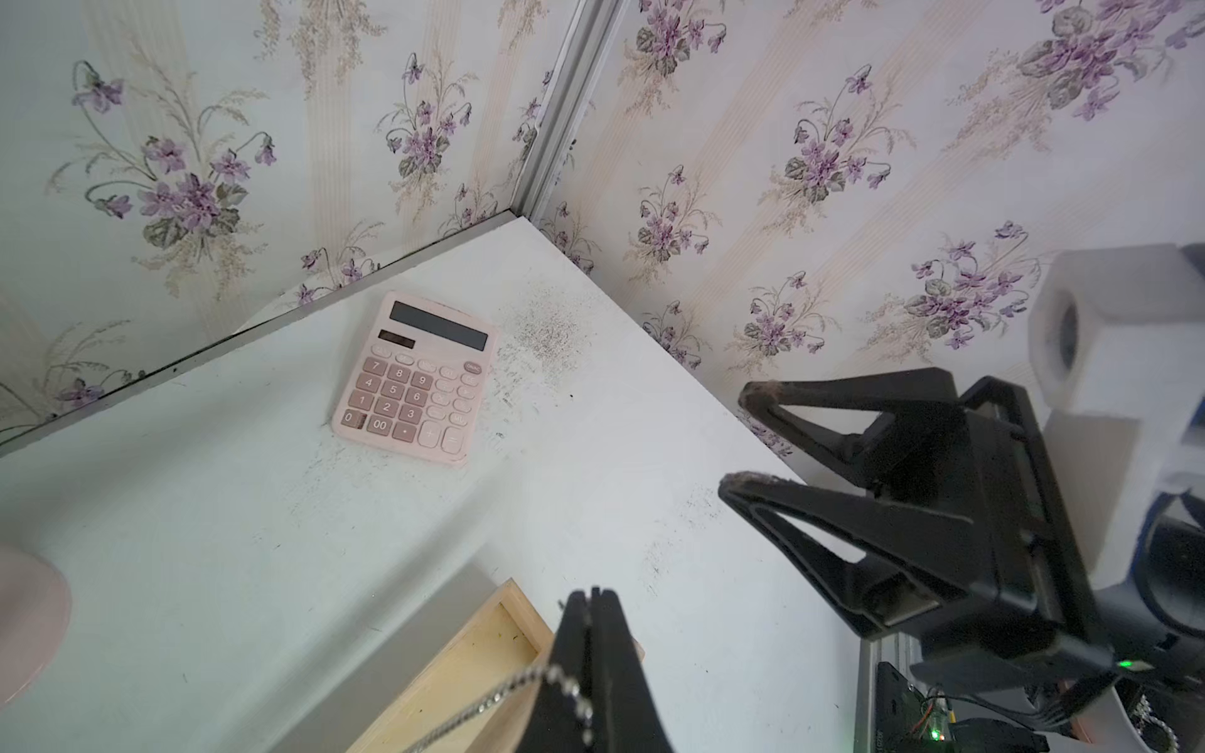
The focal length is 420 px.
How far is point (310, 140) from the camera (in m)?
0.35
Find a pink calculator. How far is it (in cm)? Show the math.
Pixel: (408, 406)
Opposite edges: (395, 451), (438, 303)
Span in the image = √((438 − 395)² + (451 − 303)²) = 154 px
True span ≈ 14.6 cm
Depth = focal length × true span ÷ span in the image = 420 × 14.6 ÷ 154 = 39.8 cm
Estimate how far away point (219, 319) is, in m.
0.38
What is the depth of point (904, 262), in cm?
50.3
